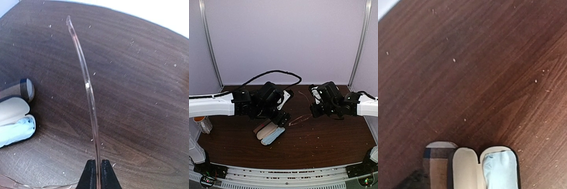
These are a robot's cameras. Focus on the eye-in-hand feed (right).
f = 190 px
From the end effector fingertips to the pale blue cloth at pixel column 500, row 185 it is 18.0 cm.
